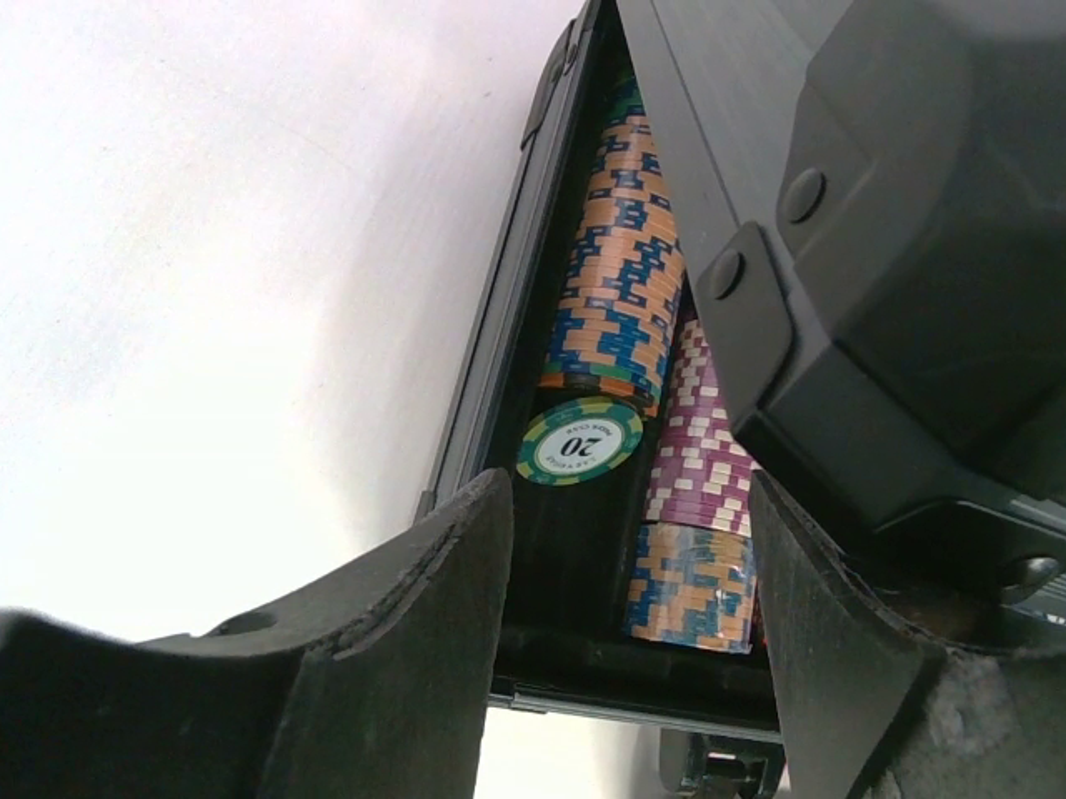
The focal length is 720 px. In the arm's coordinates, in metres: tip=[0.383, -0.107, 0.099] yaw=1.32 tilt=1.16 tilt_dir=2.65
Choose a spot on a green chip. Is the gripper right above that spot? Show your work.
Green chip: at (583, 436)
Going straight down, the gripper lands at: (630, 487)
Error right in the image ≈ 0.016 m, ignoring height (the point only appears left of the landing spot because of the viewpoint)
Error up in the image ≈ 0.021 m
Image right, in the arm's axes = (cos(yaw), sin(yaw)) = (cos(1.32), sin(1.32)) = (0.248, 0.969)
Image up, in the arm's axes = (-sin(yaw), cos(yaw)) = (-0.969, 0.248)
Move = error right × image right + error up × image up = 0.016 × (0.248, 0.969) + 0.021 × (-0.969, 0.248) = (-0.016, 0.021) m
Goal = tip + move = (0.383, -0.107) + (-0.016, 0.021) = (0.367, -0.086) m
Length of the move = √((-0.016)² + 0.021²) = 0.026 m
Lined up (within 0.02 m)? 0.026 ≥ 0.02, so no
